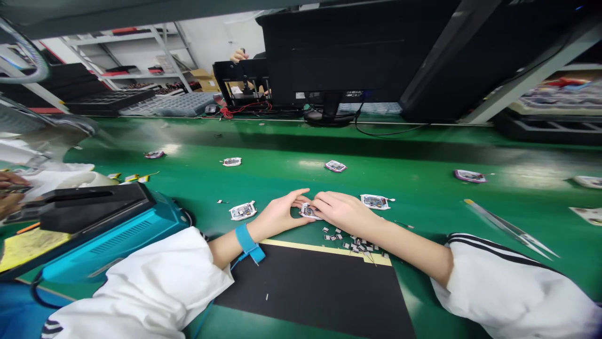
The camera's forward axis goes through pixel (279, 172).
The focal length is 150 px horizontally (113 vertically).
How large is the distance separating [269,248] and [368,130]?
608mm

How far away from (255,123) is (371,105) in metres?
0.492

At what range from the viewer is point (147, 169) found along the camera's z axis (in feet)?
1.422

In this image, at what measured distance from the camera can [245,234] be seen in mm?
229

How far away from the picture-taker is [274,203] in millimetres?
256

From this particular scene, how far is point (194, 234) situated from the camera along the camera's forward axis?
8.54 inches

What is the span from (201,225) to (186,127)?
680 millimetres

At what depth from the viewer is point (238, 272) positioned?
0.732 feet

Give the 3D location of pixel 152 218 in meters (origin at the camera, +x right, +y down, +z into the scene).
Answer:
(-0.193, 0.092, 0.221)

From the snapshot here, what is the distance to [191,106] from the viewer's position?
2.293ft

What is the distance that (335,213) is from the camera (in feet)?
0.692

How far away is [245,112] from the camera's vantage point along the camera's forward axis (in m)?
0.632

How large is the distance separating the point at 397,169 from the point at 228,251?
44.2 centimetres

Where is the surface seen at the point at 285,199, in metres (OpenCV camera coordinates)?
(0.009, 0.064, 0.254)

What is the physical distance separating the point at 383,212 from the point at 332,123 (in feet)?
1.593

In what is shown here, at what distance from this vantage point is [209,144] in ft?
2.483

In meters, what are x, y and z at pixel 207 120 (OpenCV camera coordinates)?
(-0.337, -0.317, 0.678)
